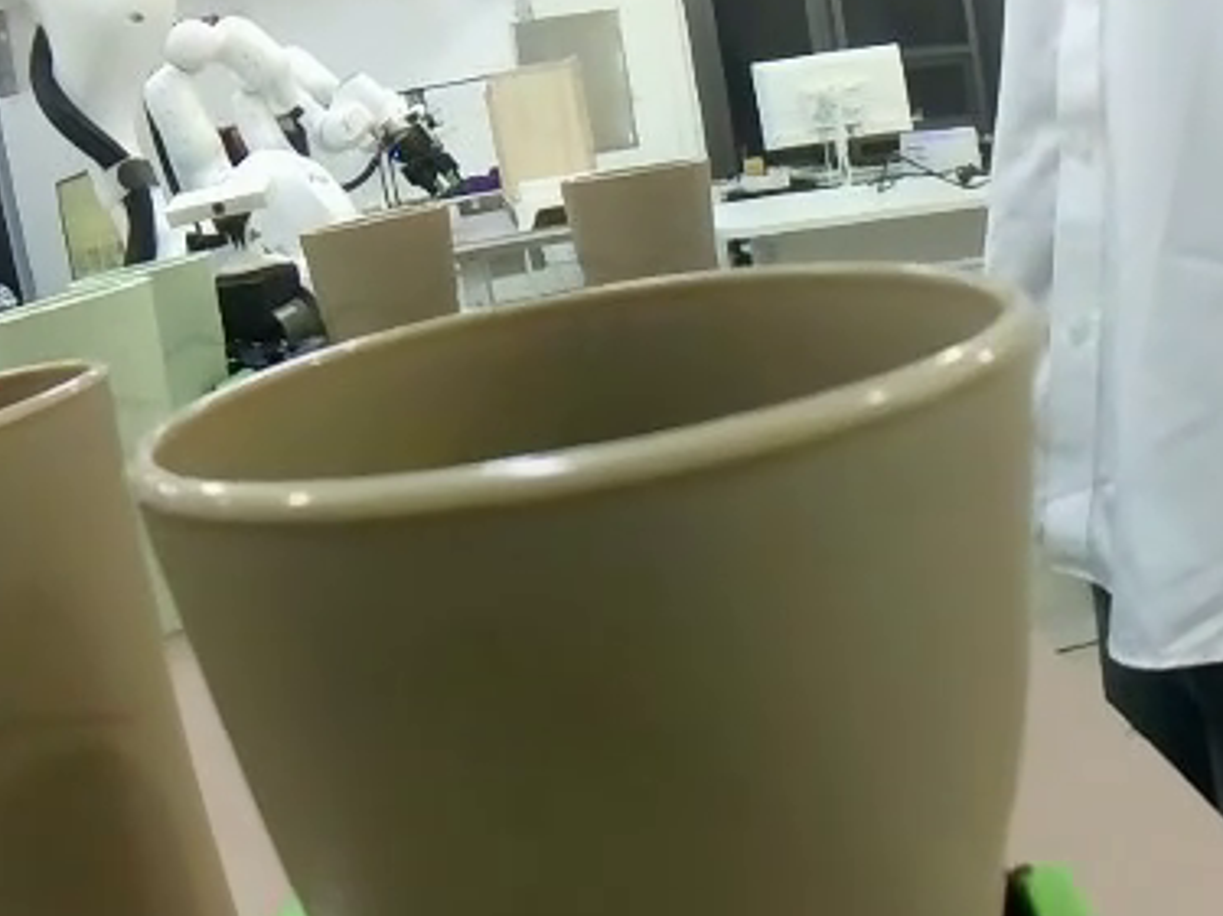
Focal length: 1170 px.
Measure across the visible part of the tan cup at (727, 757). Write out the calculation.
Physical span ≈ 5.9 cm
Opposite edges: (239, 757), (1019, 757)
Span in pixels = 1019 - 239 = 780 px
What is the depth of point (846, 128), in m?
5.279
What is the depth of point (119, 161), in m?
0.893
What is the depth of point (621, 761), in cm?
7.0
